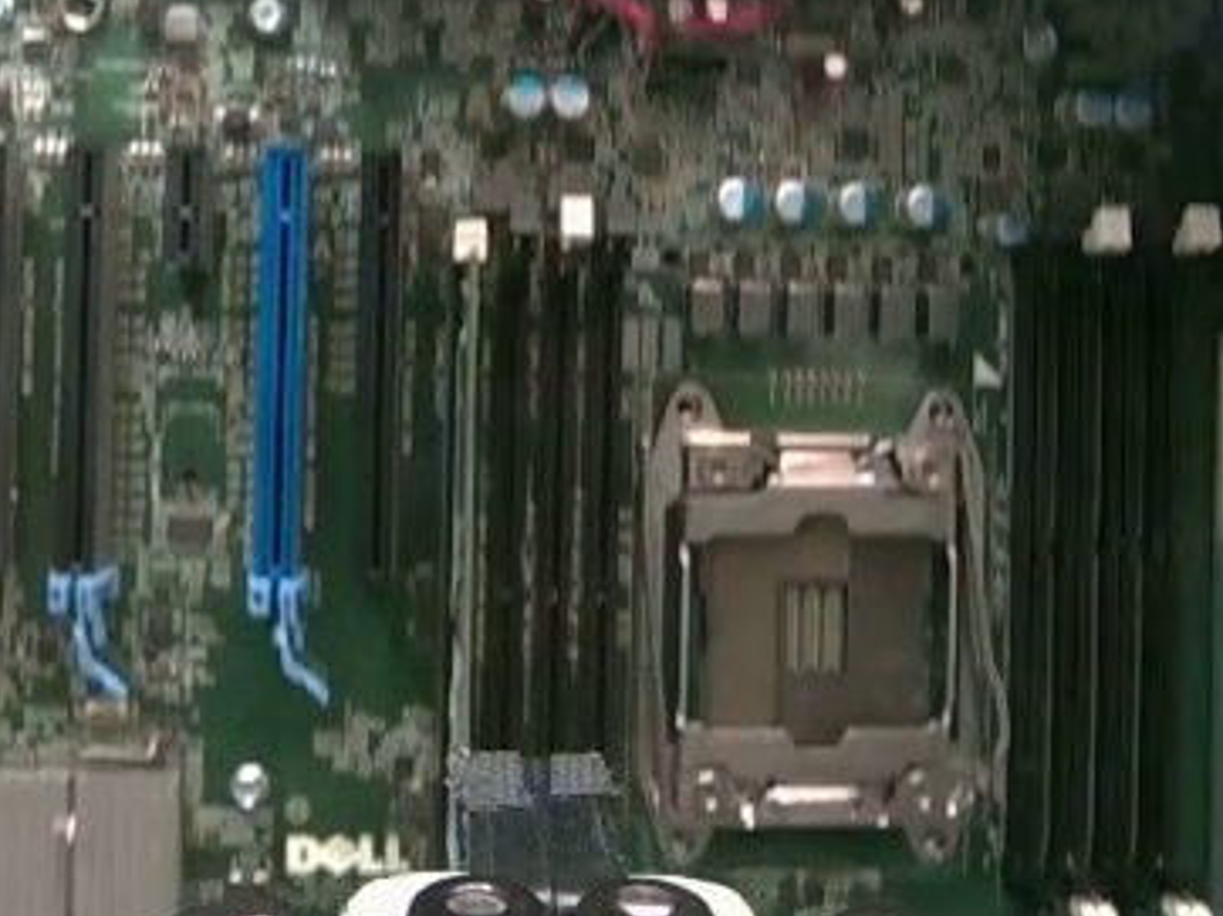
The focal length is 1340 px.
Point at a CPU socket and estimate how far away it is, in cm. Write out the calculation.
Position in the image: (795, 603)
Edge pixels: (805, 826), (816, 434)
Size in pixels = sqrt((816 - 805)^2 + (826 - 434)^2) = 392 px
Real size: about 8.5 cm
Depth = focal length * real size / size in pixels = 1340 * 8.5 / 392 = 29.1 cm
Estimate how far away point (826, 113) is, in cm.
29.5
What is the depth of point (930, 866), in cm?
29.2
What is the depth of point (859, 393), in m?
0.293
